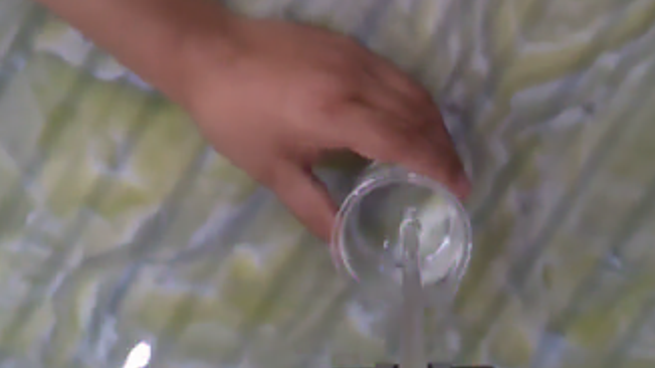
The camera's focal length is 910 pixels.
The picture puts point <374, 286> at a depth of 55cm.
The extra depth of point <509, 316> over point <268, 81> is 8cm.
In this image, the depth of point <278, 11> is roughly 52cm.
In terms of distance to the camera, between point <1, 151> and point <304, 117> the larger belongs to point <1, 151>.
